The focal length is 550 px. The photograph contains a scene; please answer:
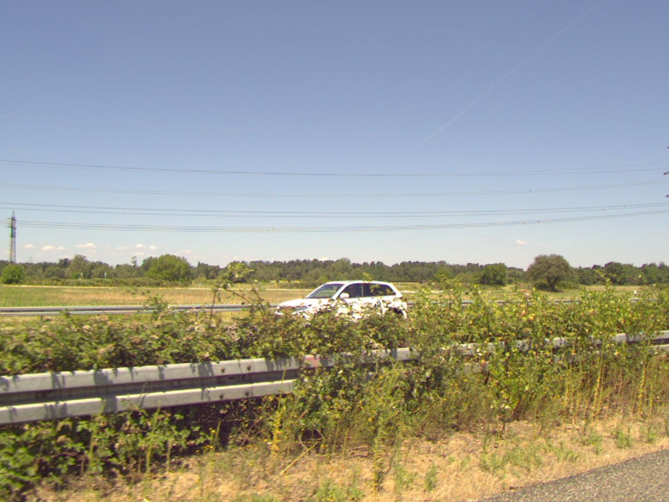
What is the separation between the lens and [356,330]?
4956 millimetres

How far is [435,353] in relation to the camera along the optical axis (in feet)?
16.4

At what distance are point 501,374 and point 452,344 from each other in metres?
0.68

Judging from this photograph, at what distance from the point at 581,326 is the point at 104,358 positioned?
5.48 meters

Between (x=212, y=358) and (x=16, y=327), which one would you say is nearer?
(x=16, y=327)

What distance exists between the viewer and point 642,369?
269 inches

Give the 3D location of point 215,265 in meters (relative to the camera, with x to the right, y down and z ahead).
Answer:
(-0.93, 0.11, 4.22)

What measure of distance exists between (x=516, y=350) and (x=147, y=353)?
3848 mm

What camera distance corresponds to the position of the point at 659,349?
7476 millimetres

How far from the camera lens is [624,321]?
7.40 m

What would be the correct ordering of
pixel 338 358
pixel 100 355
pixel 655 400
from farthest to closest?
pixel 655 400, pixel 338 358, pixel 100 355

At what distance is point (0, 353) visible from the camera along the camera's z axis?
11.1 feet

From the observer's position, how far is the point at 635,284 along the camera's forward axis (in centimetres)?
851

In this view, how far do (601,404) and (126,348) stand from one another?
4.85 m

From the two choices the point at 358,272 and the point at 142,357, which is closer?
the point at 142,357

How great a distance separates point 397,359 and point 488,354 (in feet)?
3.67

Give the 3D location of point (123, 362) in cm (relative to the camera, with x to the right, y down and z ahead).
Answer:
(-148, 75, 371)

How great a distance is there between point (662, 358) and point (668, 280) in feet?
3.84

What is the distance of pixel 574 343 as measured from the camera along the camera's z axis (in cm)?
652

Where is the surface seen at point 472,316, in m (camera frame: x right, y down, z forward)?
(1.44, 0.66, 5.84)

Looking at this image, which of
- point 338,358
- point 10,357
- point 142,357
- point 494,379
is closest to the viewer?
point 10,357

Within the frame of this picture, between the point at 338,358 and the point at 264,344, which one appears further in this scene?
the point at 338,358

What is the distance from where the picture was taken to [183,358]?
158 inches
